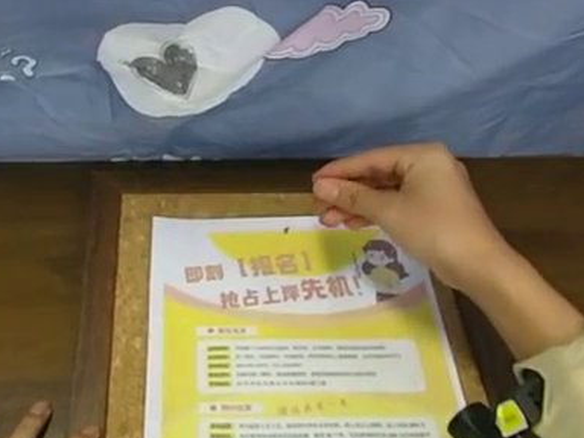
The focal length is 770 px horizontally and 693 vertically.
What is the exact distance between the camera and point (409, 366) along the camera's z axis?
56.8cm

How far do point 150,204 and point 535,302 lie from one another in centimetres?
30.8

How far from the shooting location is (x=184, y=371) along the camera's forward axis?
53.7 centimetres

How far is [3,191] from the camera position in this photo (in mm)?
623

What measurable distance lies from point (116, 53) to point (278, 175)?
224 mm

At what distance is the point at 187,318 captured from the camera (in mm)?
562

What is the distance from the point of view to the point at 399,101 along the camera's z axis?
1.955 ft

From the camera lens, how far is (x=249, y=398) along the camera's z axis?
537mm

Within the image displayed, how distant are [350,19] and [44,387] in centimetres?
35.5

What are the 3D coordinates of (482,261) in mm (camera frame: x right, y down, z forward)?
(102, 24, 447)

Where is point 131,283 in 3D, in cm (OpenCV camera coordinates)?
(-11.9, 5.3, 57.5)

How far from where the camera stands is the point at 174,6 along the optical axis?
418mm

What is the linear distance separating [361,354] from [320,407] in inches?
1.99

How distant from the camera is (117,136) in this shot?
1.915ft

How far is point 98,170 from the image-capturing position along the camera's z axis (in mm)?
637

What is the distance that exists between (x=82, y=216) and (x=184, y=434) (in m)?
0.212

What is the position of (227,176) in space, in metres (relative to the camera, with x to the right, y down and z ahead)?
(-0.055, -0.039, 0.655)
